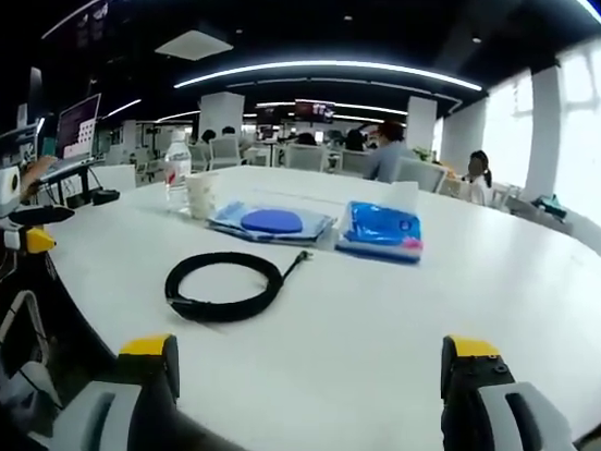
Q: What's the depth to the glossy blue soft pack @ (380, 228) in meters? Just the number.
A: 0.334
Q: Estimate the distance that separates the paper cup @ (200, 196) and the blue disc @ (271, 221). In meters, please. Just the number.
A: 0.152
Q: How much is the distance from pixel (229, 58) to the glossy blue soft pack @ (380, 228) in meters? Just the number.
A: 4.965
Q: the depth at the blue disc @ (271, 221) in meters? Just the number.
A: 0.398
Q: Depth reading at the paper cup @ (200, 196) in meters? Just the number.
A: 0.415
Q: does pixel (145, 202) sit further than 1 m away from the lens
Write 1 for yes and 0 for no.
A: 0
Q: depth of pixel (289, 83)
In meters, please. Just the number.
A: 5.208
Q: How far from the camera would you say pixel (233, 159) is in meters? Just the number.
A: 3.287
